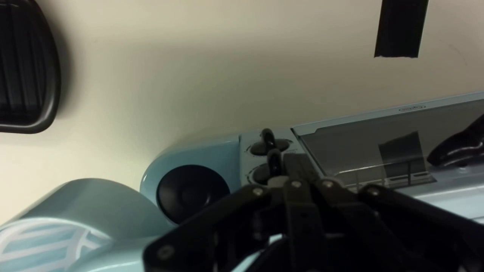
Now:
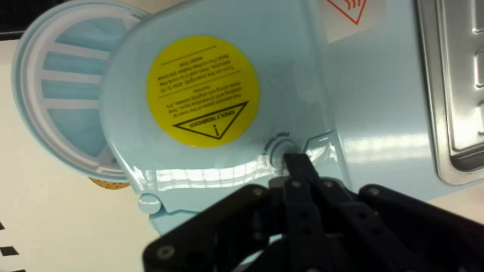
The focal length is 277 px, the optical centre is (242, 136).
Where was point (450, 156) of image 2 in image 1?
out of view
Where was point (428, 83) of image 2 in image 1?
out of view
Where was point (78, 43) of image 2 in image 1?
[41, 227]
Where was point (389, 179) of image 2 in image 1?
out of view
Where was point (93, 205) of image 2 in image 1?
out of view
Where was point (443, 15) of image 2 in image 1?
out of view
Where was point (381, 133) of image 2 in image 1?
out of view
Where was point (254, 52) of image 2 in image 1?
out of view
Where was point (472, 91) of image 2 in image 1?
out of view
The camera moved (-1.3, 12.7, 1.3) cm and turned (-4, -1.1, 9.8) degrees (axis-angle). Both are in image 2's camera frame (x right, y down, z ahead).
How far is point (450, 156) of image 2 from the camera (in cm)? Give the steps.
Same point in image 1: out of view, so can't triangulate
Estimated depth ≈ 19.3 cm
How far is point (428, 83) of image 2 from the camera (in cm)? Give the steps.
Same point in image 1: out of view, so can't triangulate
Estimated depth ≈ 17.0 cm
